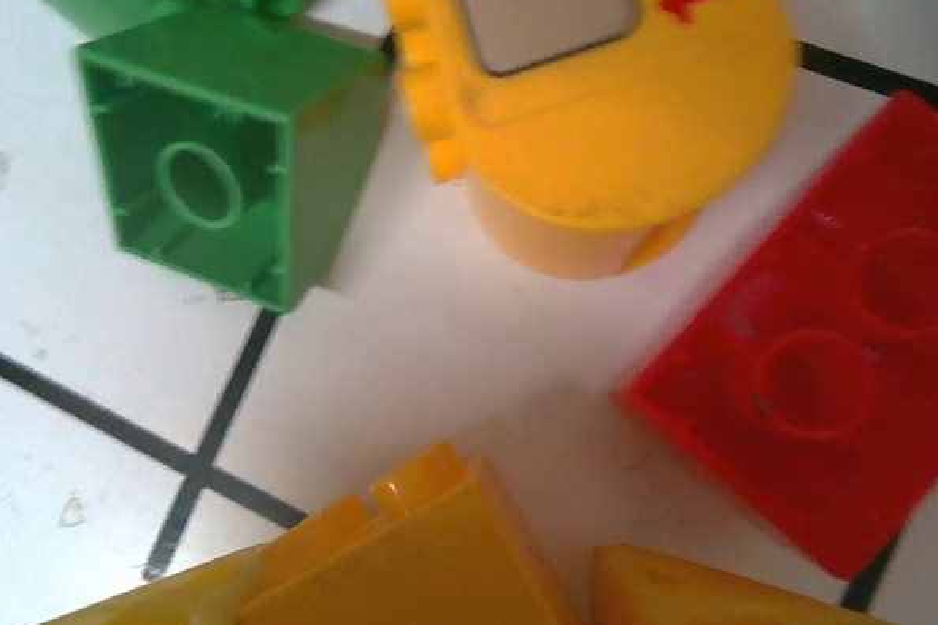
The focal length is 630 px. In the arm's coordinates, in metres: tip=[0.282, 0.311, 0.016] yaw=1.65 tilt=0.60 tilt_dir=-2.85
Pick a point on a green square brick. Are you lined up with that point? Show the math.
Green square brick: at (184, 84)
Going straight down, the gripper lands at: (443, 580)
Gap right in the picture ≈ -0.026 m
Gap up in the picture ≈ 0.065 m
Picture right, in the arm's axes = (cos(yaw), sin(yaw)) = (cos(1.65), sin(1.65)) = (-0.079, 0.997)
Picture up, in the arm's axes = (-sin(yaw), cos(yaw)) = (-0.997, -0.079)
Move = gap right · picture right + gap up · picture up = -0.026 · (-0.079, 0.997) + 0.065 · (-0.997, -0.079) = (-0.063, -0.031) m
Target = tip + move = (0.282, 0.311) + (-0.063, -0.031) = (0.219, 0.280) m
Distance to move = √((-0.063)² + (-0.031)²) = 0.070 m
Lined up (within 0.02 m)? 0.070 ≥ 0.02, so no
